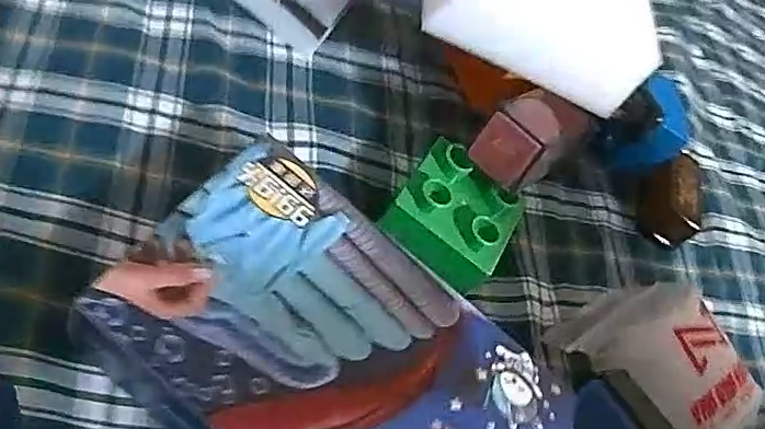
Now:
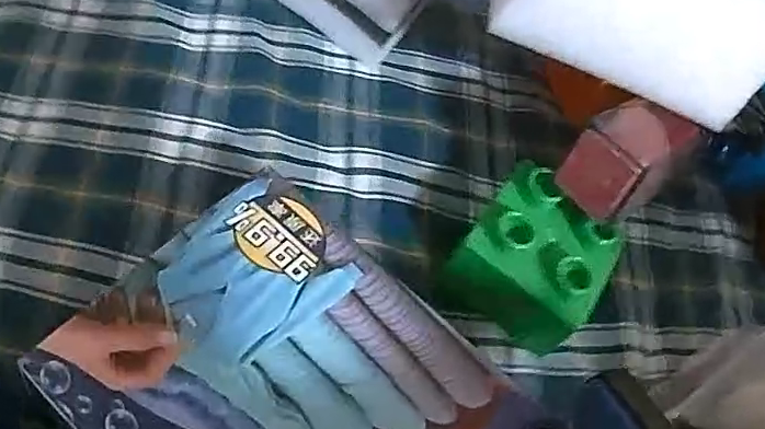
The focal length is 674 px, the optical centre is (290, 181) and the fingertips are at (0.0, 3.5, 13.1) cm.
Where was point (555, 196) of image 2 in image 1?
[467, 167]
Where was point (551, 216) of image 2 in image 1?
[464, 184]
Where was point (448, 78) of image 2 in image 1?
[371, 68]
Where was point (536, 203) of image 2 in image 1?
[451, 172]
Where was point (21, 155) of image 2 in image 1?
[7, 121]
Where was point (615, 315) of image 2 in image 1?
[516, 271]
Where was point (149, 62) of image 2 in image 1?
[116, 43]
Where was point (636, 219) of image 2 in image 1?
[531, 193]
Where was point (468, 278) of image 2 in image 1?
[398, 232]
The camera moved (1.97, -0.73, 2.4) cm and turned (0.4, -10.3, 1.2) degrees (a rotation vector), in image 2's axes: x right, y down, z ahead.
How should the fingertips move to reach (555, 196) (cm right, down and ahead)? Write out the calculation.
In image 1: (467, 167)
Lens distortion: too large to triangulate
Estimated depth ≈ 14.1 cm
Right of the camera ≈ 5.8 cm
Down from the camera ≈ 0.3 cm
Offset = (right, down, depth) - fingertips = (5.8, 0.3, 14.1) - (0.0, 3.5, 13.1) = (5.8, -3.2, 1.0) cm
Between the fingers? no
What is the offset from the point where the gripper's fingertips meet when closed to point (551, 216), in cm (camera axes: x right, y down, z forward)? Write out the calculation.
In image 1: (464, 184)
Lens distortion: too large to triangulate
Estimated depth ≈ 14.0 cm
Right of the camera ≈ 5.7 cm
Down from the camera ≈ 0.8 cm
Offset = (right, down, depth) - fingertips = (5.7, 0.8, 14.0) - (0.0, 3.5, 13.1) = (5.7, -2.7, 0.9) cm
Between the fingers? no
